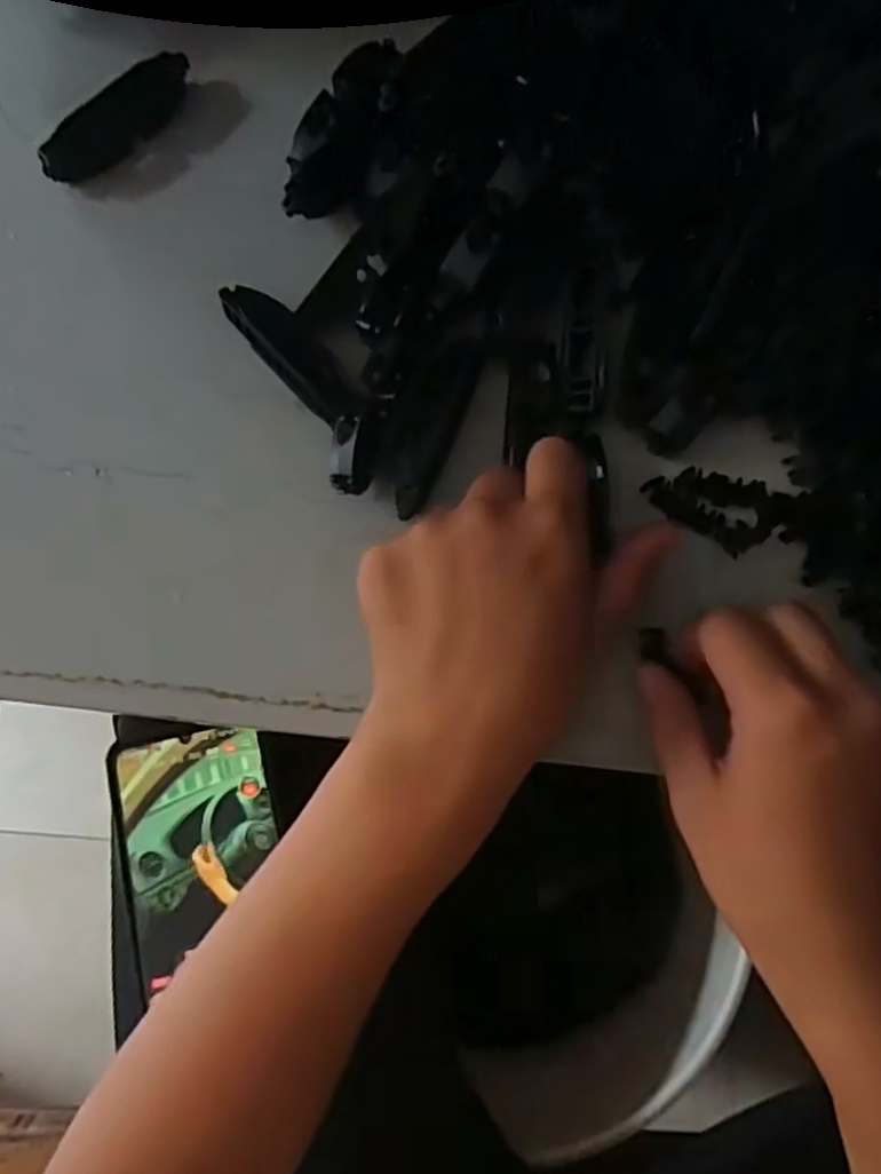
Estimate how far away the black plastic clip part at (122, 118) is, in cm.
34.0
